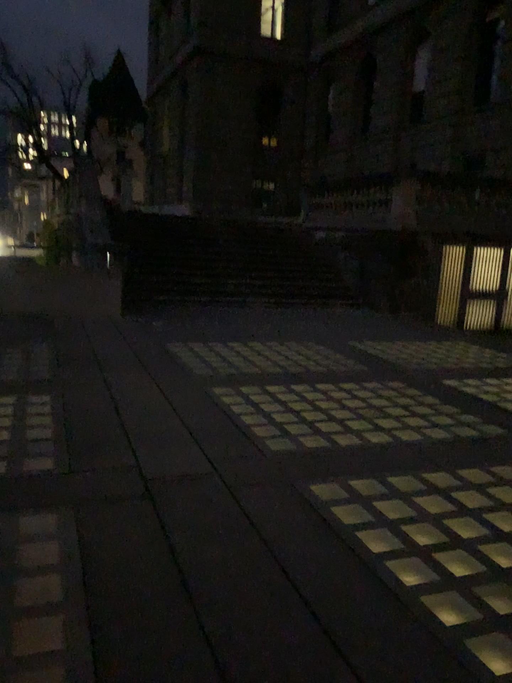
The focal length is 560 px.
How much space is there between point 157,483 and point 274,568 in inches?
39.8

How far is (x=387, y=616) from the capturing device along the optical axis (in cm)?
222

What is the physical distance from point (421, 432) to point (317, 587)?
222cm

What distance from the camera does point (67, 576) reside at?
2.32 m

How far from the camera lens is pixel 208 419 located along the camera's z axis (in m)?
4.37

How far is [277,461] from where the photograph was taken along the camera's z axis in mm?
3652

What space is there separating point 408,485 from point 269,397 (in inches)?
69.0

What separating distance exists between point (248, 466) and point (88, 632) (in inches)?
64.4

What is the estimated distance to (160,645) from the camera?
198cm

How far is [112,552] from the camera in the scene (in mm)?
2510

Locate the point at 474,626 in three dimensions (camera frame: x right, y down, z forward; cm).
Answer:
(85, 114, 219)

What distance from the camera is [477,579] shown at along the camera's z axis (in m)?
2.48

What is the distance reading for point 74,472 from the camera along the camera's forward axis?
3295 millimetres

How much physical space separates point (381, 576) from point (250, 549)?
23.3 inches

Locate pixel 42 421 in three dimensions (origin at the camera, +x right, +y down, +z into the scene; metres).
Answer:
(-1.54, 0.63, 4.08)

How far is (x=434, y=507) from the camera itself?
3143 mm

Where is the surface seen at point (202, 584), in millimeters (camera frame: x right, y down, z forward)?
(-216, 1034, 2332)
